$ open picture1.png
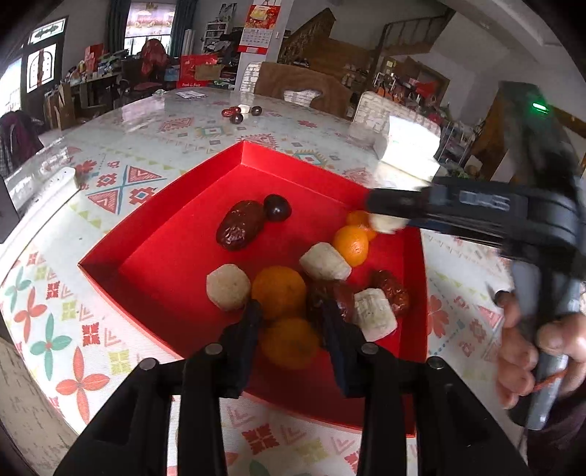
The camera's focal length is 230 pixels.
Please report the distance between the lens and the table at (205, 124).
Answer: I'd say 36.7 cm.
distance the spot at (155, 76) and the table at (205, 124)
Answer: Looks like 336.6 cm.
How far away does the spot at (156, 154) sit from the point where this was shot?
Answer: Estimated at 26.4 cm.
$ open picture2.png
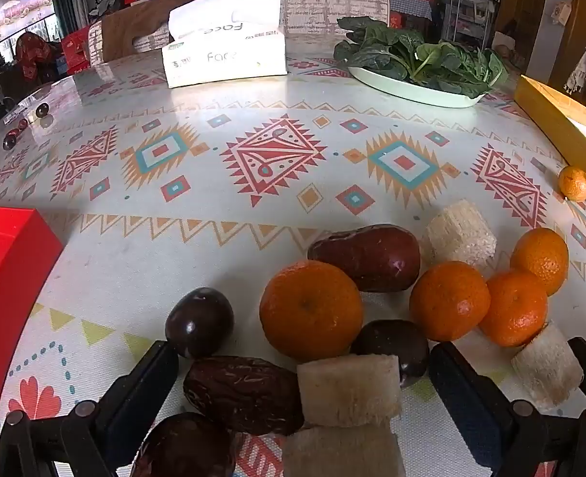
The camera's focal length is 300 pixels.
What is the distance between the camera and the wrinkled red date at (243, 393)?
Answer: Depth: 8.1 cm.
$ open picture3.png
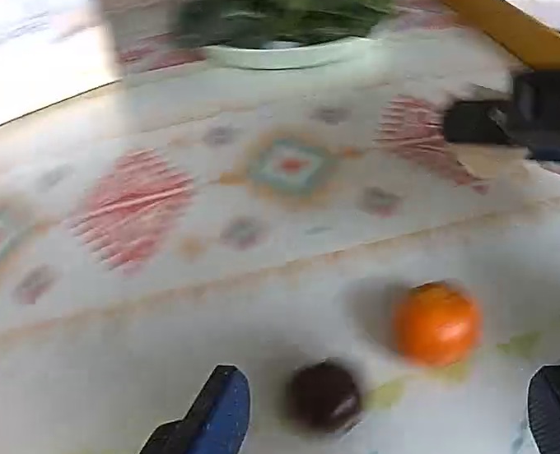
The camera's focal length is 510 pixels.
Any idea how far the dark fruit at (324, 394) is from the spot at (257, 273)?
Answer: Close to 8.0 cm.
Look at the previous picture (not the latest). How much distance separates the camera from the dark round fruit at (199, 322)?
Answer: About 9.8 cm from the camera.
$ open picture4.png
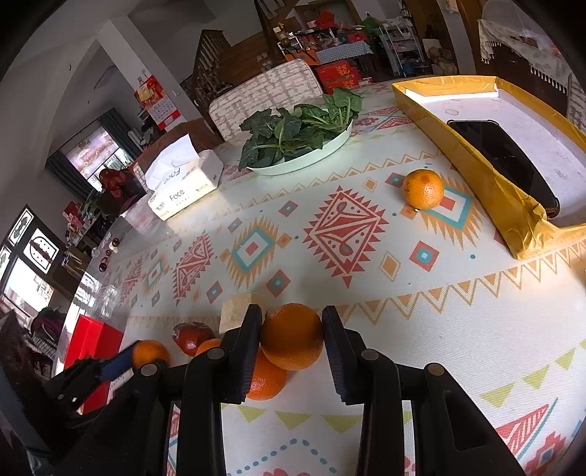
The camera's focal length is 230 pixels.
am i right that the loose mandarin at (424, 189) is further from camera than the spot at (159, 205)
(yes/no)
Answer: No
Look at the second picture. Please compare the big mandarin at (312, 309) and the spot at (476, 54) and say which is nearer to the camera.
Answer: the big mandarin at (312, 309)
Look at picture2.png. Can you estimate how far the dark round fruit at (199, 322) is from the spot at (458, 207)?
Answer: Close to 11.9 cm.
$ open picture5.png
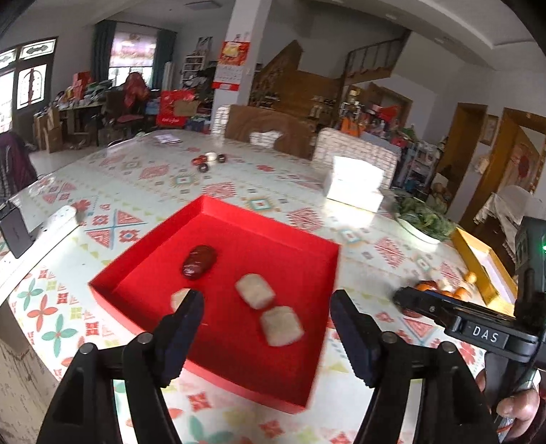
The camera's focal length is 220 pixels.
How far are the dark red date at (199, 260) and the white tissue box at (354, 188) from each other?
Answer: The distance is about 40.3 cm.
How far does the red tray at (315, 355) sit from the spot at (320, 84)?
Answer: Just about 450.1 cm.
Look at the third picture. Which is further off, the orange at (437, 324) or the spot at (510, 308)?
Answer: The farther one is the spot at (510, 308).
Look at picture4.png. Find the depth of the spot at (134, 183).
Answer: Looks like 295.8 cm.
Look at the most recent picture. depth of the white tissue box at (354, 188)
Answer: The white tissue box at (354, 188) sits about 50.2 cm away.
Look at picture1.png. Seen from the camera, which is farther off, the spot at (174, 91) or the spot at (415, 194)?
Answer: Probably the spot at (174, 91).
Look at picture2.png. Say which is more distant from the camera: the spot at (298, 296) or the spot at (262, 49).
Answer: The farther one is the spot at (262, 49).
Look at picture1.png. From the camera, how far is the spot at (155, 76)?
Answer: Around 209.8 cm.
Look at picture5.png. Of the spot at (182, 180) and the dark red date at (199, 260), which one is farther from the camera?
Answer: Farther: the spot at (182, 180)
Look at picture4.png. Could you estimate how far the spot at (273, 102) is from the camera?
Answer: Somewhere near 66.7 cm.
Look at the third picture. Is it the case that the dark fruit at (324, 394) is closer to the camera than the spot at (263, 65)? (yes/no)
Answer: Yes
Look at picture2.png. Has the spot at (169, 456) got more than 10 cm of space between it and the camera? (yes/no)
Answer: No
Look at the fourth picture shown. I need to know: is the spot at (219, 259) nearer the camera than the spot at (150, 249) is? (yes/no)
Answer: Yes
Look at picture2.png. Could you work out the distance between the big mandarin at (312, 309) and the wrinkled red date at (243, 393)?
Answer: About 3.4 cm.
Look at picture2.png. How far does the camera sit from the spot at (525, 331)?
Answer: Looks like 8.8 cm.
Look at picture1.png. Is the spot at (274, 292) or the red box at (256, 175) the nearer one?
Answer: The spot at (274, 292), it seems.
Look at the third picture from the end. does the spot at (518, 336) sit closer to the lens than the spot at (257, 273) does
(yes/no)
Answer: Yes
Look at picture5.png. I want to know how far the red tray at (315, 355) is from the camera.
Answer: I'd estimate 17.7 cm.
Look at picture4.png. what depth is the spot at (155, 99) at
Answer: That's 175.5 cm.
